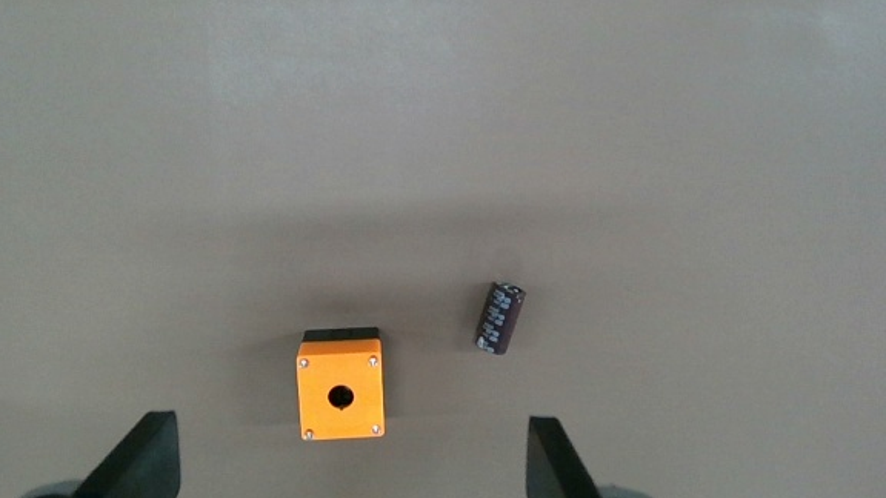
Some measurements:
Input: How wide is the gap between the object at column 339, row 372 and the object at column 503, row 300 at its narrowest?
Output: ~9 cm
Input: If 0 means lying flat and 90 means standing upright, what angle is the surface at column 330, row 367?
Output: ~6°
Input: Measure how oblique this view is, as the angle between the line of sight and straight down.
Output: ~15°
